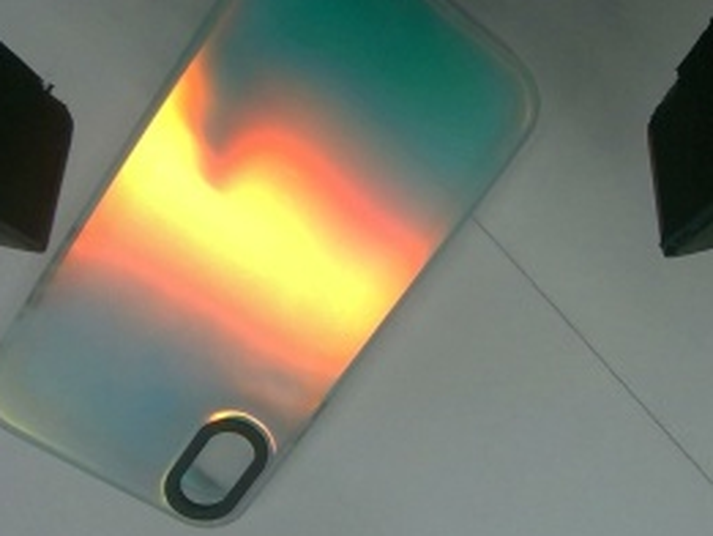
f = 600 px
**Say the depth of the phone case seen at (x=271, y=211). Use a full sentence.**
The estimated depth of the phone case seen at (x=271, y=211) from the camera is 154 millimetres.

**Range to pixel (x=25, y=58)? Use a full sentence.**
In this image, the depth of pixel (x=25, y=58) is roughly 148 millimetres.

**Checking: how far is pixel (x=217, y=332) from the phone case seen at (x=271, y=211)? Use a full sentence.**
Between pixel (x=217, y=332) and the phone case seen at (x=271, y=211), the distance is 36 millimetres.

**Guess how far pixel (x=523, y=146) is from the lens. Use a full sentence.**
From the viewpoint of this photo, pixel (x=523, y=146) is 149 millimetres away.

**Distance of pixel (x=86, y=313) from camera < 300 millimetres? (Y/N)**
Y

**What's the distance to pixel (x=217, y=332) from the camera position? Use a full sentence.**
The estimated depth of pixel (x=217, y=332) from the camera is 162 millimetres.

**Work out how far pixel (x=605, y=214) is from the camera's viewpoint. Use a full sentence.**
The range from the camera to pixel (x=605, y=214) is 152 millimetres.

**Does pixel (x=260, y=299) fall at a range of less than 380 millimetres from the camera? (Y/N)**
Y

